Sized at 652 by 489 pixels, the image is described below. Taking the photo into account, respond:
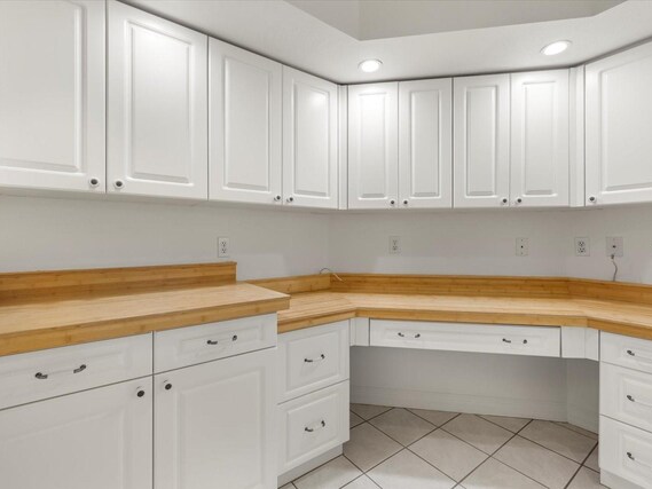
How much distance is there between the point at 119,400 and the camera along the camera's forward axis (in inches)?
43.1

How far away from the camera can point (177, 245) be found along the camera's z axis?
6.01 feet

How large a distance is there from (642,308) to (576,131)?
3.21ft

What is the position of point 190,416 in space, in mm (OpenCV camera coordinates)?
(-493, 627, 1246)

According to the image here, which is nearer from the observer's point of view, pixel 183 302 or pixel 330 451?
pixel 183 302

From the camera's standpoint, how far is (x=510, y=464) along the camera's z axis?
1769 millimetres

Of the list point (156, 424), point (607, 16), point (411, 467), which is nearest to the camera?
point (156, 424)

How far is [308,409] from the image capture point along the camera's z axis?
65.0 inches

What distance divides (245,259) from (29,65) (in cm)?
127

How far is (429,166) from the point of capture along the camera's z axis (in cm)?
200

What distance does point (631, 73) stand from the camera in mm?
1642

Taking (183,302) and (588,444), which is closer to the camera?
(183,302)

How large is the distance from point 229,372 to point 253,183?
0.91 m

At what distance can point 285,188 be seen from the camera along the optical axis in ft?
6.14

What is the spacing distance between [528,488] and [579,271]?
1.26 m

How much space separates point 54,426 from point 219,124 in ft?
4.28

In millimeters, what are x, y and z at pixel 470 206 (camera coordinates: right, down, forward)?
(840, -220, 1970)

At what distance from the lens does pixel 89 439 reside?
106 cm

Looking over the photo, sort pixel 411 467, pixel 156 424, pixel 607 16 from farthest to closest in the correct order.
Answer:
1. pixel 411 467
2. pixel 607 16
3. pixel 156 424

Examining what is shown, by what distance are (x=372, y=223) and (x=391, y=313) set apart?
805 millimetres

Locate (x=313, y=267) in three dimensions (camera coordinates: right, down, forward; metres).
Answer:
(-0.09, 0.16, 2.41)

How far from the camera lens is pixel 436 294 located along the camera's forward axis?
221 centimetres
